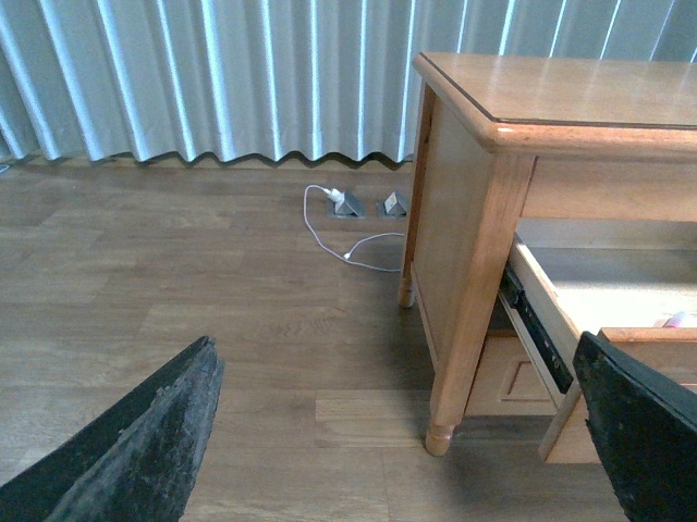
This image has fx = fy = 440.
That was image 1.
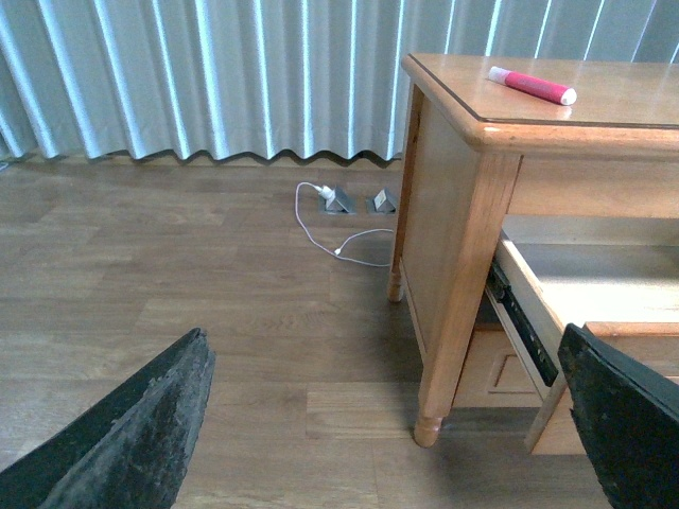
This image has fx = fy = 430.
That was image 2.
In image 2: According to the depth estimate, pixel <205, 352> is 0.10 m from the camera.
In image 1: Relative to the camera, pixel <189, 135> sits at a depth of 1.57 m.
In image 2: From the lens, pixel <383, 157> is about 1.69 m away.
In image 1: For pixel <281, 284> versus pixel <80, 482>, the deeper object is pixel <281, 284>.
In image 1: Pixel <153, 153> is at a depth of 1.63 m.
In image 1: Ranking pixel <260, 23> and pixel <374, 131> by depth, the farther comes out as pixel <374, 131>.
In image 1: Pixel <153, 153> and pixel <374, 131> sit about 0.84 m from each other.
